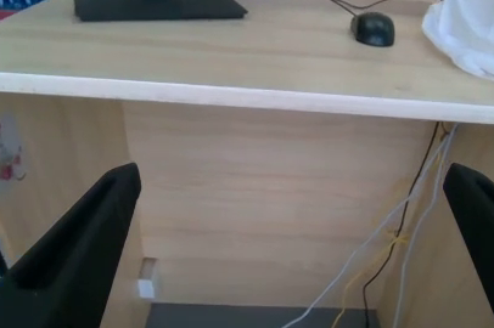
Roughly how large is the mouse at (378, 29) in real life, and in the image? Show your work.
True span ≈ 5.2 cm
Endpoints: (352, 29), (393, 29)
Span in the image = 393 - 352 = 41 px
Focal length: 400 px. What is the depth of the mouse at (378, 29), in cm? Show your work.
Depth = focal length · true span / span in the image = 400 · 5.2 / 41 = 50.7 cm
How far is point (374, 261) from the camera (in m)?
1.16
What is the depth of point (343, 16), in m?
0.61
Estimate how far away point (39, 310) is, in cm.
7.6
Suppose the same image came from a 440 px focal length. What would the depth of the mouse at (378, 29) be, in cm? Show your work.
Depth = focal length · true span / span in the image = 440 · 5.2 / 41 = 55.8 cm
